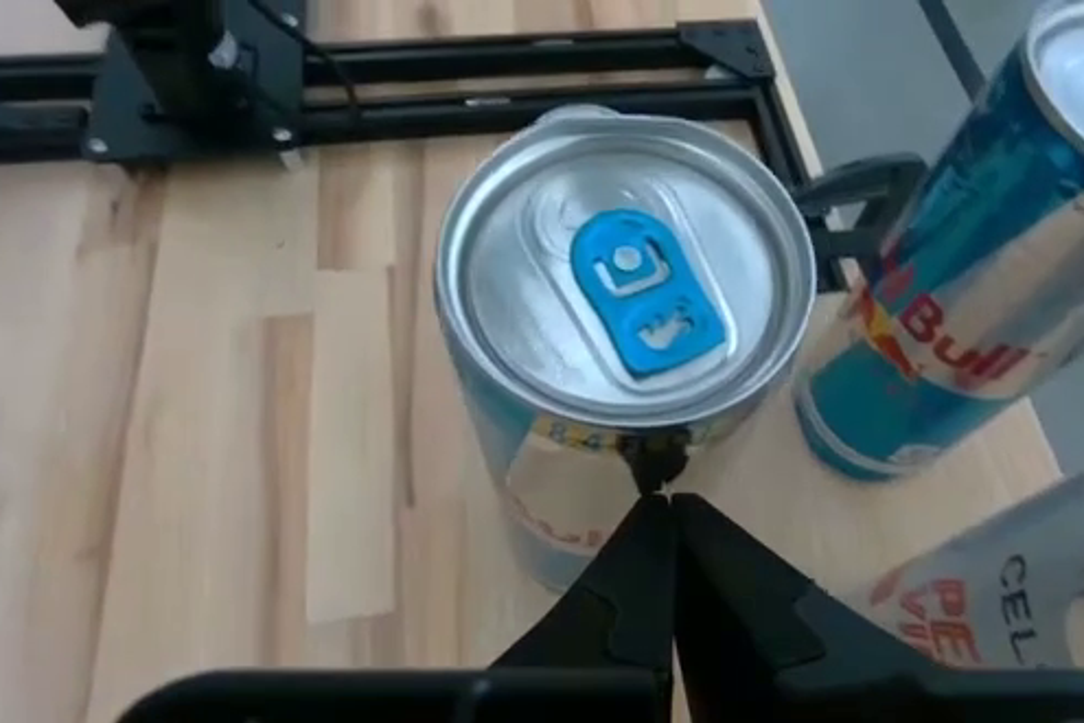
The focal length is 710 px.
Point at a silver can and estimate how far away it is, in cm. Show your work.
Position in the image: (627, 261)
Opposite edges: (469, 181), (713, 438)
Apparent size = sqrt((713 - 469)^2 + (438 - 181)^2) = 354 px
Physical size: about 5.3 cm
Depth = focal length * physical size / apparent size = 710 * 5.3 / 354 = 10.6 cm
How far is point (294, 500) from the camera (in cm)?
36.0
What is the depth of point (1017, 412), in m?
0.242
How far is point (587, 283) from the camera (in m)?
0.105
